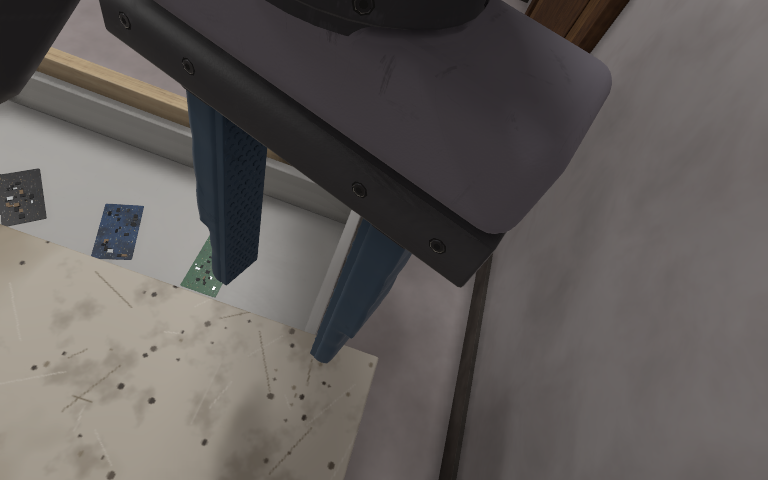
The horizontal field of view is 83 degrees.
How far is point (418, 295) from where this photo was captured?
129.3cm

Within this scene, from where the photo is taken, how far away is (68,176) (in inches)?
19.74

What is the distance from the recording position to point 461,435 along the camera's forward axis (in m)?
1.039

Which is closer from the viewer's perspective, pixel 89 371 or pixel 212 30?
pixel 212 30

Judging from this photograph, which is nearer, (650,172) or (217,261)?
(217,261)

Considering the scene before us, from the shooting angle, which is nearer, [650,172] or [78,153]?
[78,153]

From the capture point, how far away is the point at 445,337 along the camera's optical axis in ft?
4.094

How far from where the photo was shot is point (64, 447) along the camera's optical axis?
0.933ft

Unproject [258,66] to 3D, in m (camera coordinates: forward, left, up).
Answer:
(0.101, 0.029, 0.041)

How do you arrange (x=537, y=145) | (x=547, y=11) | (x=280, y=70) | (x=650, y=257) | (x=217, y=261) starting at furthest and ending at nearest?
(x=547, y=11), (x=650, y=257), (x=217, y=261), (x=280, y=70), (x=537, y=145)

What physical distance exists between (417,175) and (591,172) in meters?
0.904

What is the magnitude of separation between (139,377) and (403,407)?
0.910 meters

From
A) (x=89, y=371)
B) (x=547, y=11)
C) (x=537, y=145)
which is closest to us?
(x=537, y=145)

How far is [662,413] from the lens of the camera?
502 millimetres

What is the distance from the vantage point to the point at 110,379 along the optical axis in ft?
1.014

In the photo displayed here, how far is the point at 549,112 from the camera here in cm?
8.0

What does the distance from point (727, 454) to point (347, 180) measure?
503mm

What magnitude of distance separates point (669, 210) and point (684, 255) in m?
0.087

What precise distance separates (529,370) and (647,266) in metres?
0.325

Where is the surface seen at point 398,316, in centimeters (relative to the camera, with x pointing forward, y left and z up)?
(124.6, -4.2, -22.0)

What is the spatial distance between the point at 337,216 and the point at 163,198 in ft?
0.680

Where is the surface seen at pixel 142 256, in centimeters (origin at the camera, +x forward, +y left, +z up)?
(47.7, 26.6, -1.8)

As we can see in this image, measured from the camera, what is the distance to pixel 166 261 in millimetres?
480
